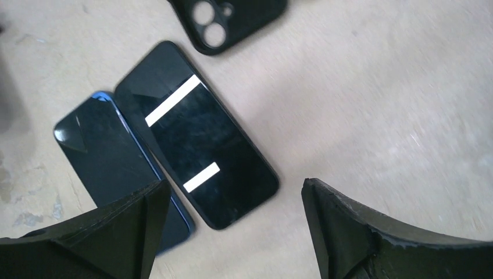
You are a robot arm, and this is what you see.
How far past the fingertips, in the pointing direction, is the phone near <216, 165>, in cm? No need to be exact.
About 4 centimeters
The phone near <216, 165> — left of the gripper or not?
Yes
